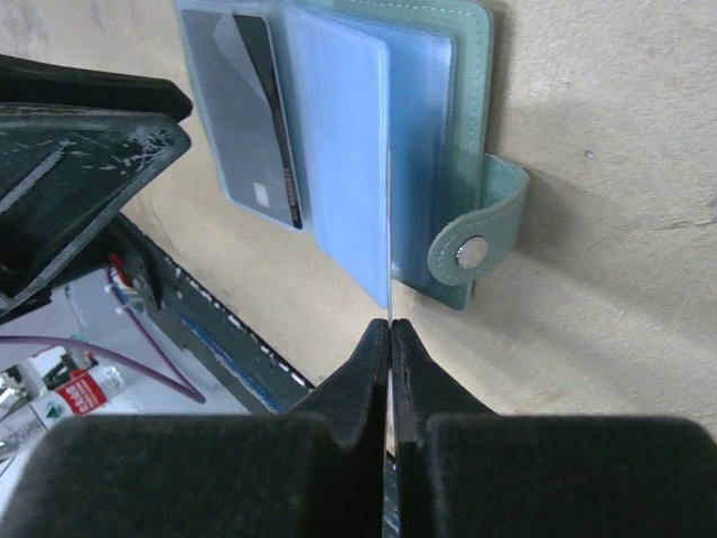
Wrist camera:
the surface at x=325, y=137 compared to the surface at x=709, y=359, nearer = surface at x=709, y=359
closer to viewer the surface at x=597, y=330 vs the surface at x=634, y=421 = surface at x=634, y=421
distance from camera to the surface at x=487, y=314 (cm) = 18
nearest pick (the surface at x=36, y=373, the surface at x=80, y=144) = surface at x=80, y=144
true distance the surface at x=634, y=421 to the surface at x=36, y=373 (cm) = 191
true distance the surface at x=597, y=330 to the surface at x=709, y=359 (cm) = 3
